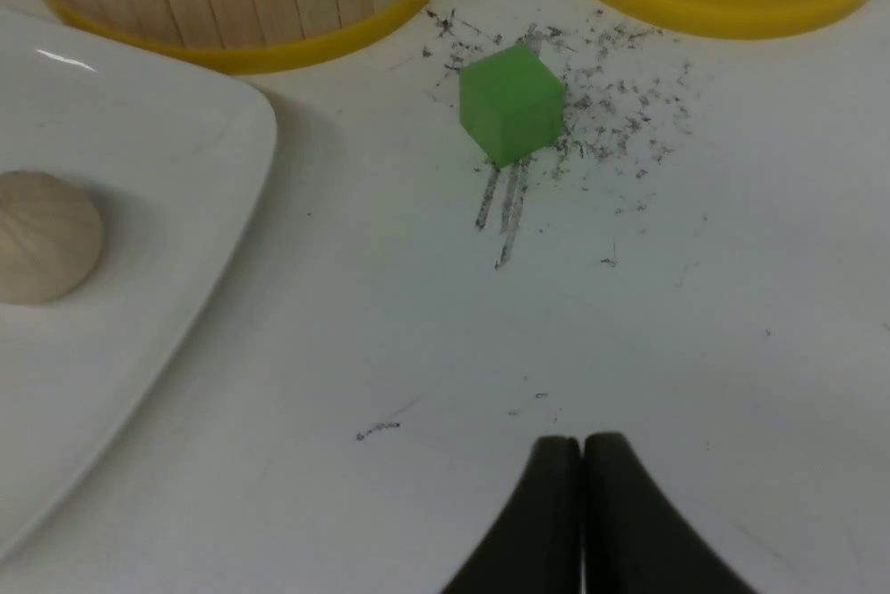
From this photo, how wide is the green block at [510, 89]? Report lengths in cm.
4.9 centimetres.

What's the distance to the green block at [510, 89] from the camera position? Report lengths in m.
0.349 metres.

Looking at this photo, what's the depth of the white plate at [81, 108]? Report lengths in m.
0.360 metres.

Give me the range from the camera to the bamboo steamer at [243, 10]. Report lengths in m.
0.356 metres.

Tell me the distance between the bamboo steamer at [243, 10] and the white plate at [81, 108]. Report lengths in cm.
8.4 centimetres.

